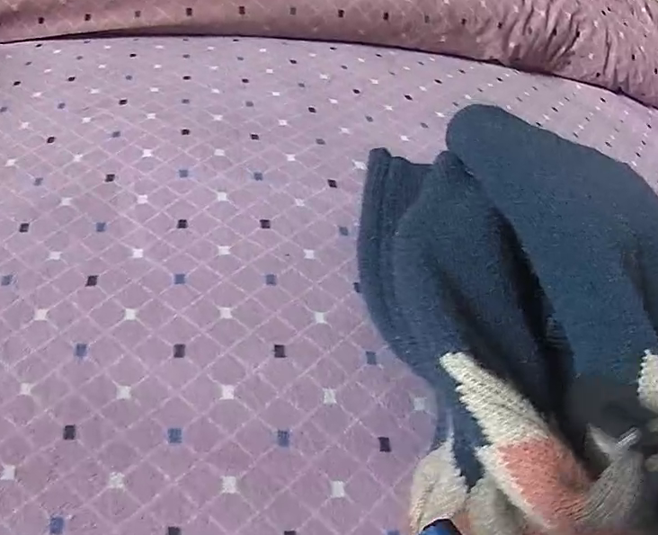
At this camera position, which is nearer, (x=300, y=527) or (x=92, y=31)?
(x=300, y=527)

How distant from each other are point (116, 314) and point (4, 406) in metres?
0.081

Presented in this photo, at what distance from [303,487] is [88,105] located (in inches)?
13.99

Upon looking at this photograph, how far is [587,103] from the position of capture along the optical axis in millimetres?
680

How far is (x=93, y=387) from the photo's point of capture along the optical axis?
25.6cm

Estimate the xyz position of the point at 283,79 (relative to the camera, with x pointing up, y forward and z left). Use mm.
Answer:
(178, 508, 35)

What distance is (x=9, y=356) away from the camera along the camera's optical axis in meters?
0.257

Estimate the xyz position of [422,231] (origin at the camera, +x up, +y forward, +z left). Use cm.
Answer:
(2.0, 29.0, -5.0)

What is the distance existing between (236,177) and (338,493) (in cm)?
23.1

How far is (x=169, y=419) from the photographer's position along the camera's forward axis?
0.254 m

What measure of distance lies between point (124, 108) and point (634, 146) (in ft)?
1.939

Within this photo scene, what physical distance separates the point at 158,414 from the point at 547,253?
20.9 cm

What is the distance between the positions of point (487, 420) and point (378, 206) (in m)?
0.174

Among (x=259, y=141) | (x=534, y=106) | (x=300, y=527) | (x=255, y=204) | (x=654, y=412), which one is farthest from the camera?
(x=534, y=106)

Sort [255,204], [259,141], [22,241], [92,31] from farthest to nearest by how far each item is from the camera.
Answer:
[92,31] > [259,141] > [255,204] > [22,241]

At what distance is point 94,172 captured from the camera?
1.217 ft

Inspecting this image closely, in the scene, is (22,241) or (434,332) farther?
(22,241)

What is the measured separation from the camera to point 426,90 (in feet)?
1.833

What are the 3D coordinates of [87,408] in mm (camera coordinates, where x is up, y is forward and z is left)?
(-68, 247, 117)

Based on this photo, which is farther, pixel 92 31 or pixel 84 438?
pixel 92 31

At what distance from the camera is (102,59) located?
0.489 m

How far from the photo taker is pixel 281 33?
1.890 feet

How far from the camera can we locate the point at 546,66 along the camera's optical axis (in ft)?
2.316
